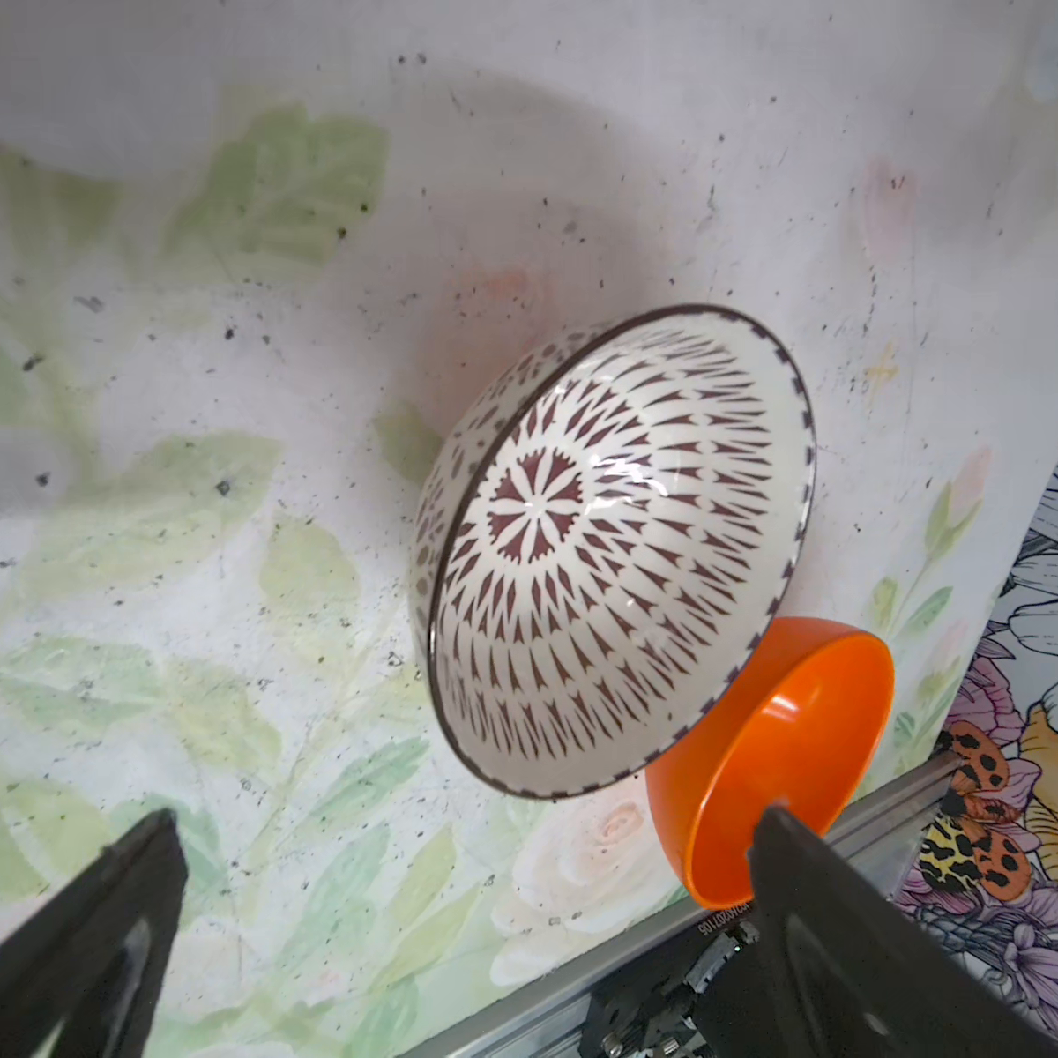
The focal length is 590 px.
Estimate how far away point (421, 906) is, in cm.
23.1
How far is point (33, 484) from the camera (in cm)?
12.4
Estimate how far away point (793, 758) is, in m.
0.251
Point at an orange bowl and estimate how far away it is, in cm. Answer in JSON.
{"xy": [782, 743], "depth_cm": 24.9}
